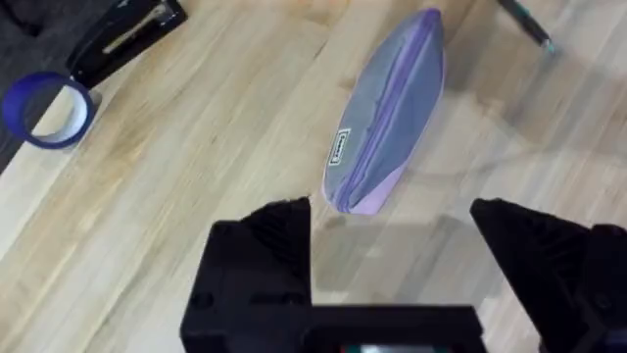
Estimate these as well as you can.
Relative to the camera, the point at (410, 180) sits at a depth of 40 centimetres.
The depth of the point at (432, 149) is 40 centimetres.
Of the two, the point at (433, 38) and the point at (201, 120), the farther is the point at (201, 120).
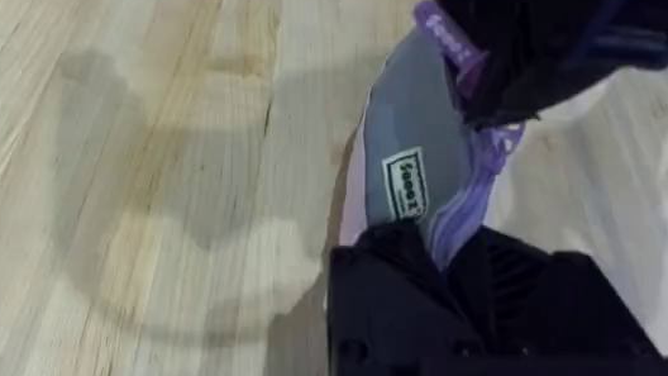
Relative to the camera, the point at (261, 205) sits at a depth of 27 centimetres.
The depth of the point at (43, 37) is 30 centimetres.
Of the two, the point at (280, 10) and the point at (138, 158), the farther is the point at (280, 10).
